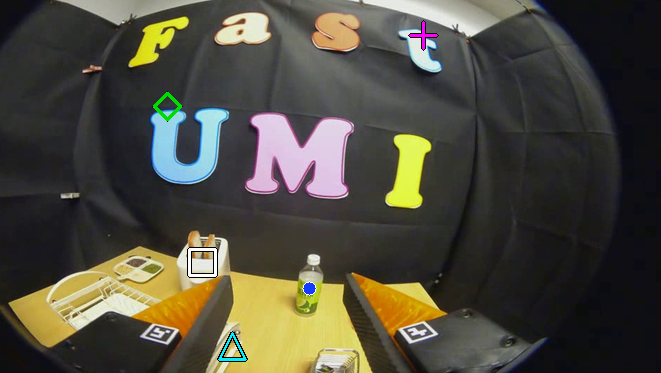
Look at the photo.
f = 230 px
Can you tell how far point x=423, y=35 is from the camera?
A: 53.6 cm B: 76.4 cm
B: 76.4 cm
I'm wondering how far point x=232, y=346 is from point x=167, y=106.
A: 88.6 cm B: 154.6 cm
A: 88.6 cm
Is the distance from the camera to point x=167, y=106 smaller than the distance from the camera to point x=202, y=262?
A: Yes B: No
B: No
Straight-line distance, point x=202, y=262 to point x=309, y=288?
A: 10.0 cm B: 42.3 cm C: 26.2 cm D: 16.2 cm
C: 26.2 cm
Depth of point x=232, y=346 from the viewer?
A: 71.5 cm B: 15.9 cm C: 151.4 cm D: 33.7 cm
D: 33.7 cm
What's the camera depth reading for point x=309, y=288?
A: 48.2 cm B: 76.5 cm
A: 48.2 cm
